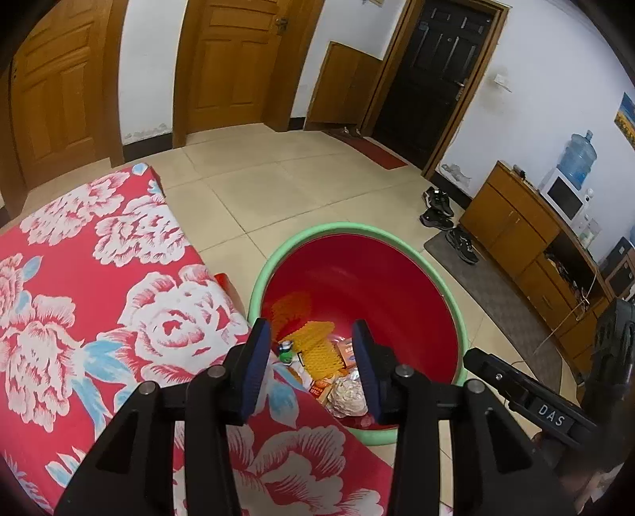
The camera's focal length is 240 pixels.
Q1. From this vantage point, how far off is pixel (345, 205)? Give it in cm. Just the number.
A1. 130.8

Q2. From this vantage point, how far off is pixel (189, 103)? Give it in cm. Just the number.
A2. 130.0

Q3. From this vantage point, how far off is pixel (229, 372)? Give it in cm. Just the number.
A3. 7.5

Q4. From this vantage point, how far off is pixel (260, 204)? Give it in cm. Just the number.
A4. 113.4

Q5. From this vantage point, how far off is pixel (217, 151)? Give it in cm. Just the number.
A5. 138.8

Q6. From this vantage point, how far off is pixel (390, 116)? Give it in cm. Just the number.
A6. 213.3

